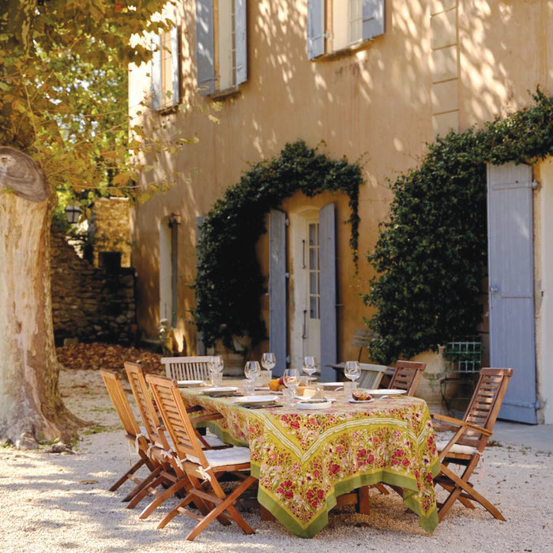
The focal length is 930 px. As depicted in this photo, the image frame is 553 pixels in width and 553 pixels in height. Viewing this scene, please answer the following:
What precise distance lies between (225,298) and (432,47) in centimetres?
477

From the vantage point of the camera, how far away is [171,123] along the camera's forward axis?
14.7 metres

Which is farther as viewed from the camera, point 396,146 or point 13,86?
point 396,146

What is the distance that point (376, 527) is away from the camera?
504cm

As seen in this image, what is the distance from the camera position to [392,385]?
6168mm

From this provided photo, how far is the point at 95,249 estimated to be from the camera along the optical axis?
17.7 meters

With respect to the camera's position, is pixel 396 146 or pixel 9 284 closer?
pixel 9 284

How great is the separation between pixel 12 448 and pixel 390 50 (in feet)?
18.3

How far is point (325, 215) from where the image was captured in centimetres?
1082

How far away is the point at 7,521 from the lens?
5.41m

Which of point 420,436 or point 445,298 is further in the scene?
point 445,298

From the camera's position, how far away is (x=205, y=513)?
509 cm

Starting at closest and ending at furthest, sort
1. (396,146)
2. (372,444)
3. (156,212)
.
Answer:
(372,444) → (396,146) → (156,212)

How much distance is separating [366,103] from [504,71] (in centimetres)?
209

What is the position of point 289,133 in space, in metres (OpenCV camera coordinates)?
(0.16, -1.79, 11.70)

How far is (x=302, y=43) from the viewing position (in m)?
11.4

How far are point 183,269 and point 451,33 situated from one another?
266 inches

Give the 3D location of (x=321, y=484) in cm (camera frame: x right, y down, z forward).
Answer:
(22, 105, 468)

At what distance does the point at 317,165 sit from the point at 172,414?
6329 mm

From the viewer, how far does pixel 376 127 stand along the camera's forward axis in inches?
399

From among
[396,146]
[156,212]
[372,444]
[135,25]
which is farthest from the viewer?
[156,212]

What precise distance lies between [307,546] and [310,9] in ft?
25.7

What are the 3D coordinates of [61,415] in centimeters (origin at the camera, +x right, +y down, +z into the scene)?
(-196, 126, 848)
